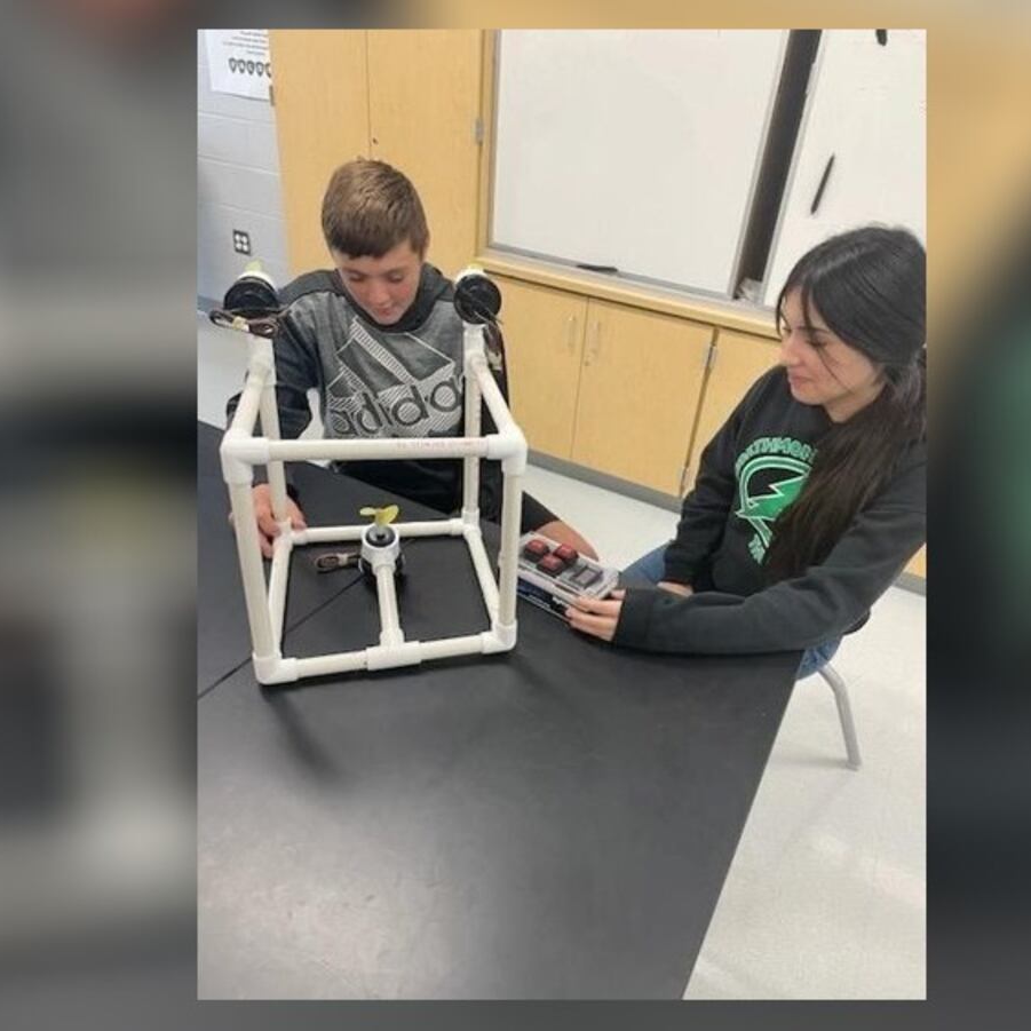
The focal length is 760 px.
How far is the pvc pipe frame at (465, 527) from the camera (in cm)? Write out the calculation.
Opposite edges: (263, 338), (263, 684)
Actual span: about 32.7 cm
Span in the image = 684 - 338 = 346 px
Distance = focal length * actual span / span in the image = 760 * 32.7 / 346 = 71.8 cm
